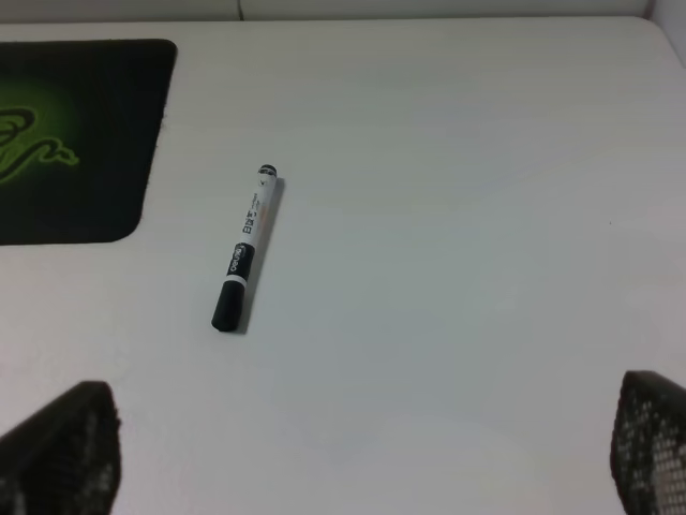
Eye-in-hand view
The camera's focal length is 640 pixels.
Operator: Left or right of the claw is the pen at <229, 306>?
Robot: left
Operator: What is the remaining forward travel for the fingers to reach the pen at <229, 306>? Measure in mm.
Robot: 274mm
